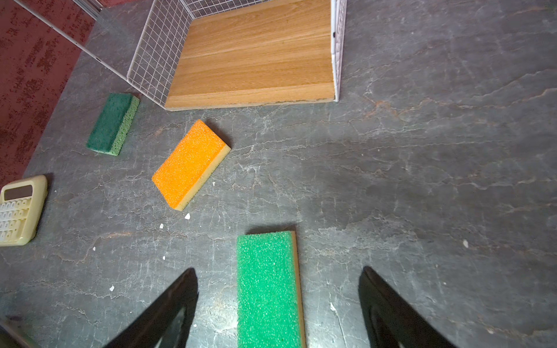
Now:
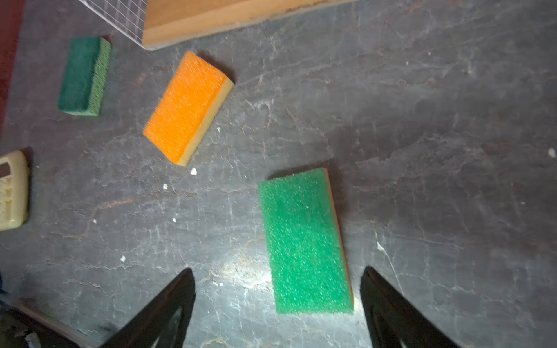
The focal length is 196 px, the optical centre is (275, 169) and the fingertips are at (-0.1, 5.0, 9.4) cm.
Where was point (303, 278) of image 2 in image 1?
[264, 328]
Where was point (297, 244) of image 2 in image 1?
[262, 295]
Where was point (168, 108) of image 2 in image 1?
[175, 162]
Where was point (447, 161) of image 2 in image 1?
[388, 239]
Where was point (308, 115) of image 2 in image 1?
[285, 183]
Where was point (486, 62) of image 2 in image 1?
[419, 164]
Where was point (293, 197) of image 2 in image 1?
[263, 253]
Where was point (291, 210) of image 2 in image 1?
[261, 265]
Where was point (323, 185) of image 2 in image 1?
[289, 246]
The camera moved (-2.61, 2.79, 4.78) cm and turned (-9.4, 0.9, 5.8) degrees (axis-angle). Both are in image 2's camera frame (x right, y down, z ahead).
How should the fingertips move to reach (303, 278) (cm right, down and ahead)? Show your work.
In image 1: (264, 328)
Lens distortion: small
Corrected for the turn = (264, 328) rotated by (9.4, -0.9, -5.8) degrees = (275, 281)
Disparity in x = 275 - 303 = -28 px
Pixels from centre = 275 - 275 = 0 px
Depth = (focal length × move right - pixels from centre × move ahead) / disparity = (196 × (-2.61) - 0 × 4.78) / (-28) = (-511.56 - 0) / (-28) = -511.56 / (-28) = 18.3 cm
Right of the camera ≈ 2.6 cm
Down from the camera ≈ 9.6 cm
From the fingertips = (right, down, depth) - fingertips = (2.6, 9.6, 18.3) - (-0.1, 5.0, 9.4) = (2.7, 4.6, 8.9) cm
Between the fingers? no
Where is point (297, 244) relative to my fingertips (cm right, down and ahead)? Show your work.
In image 1: (262, 295)
Lens distortion: small
Corrected for the turn = (262, 295) rotated by (9.4, -0.9, -5.8) degrees = (270, 254)
Disparity in x = 270 - 297 = -27 px
Pixels from centre = 270 - 275 = -5 px
Depth = (focal length × move right - pixels from centre × move ahead) / disparity = (196 × (-2.61) - (-5) × 4.78) / (-27) = (-511.56 - (-23.9)) / (-27) = -487.66 / (-27) = 18.1 cm
Right of the camera ≈ 2.0 cm
Down from the camera ≈ 6.5 cm
From the fingertips = (right, down, depth) - fingertips = (2.0, 6.5, 18.1) - (-0.1, 5.0, 9.4) = (2.1, 1.5, 8.7) cm
Between the fingers? no
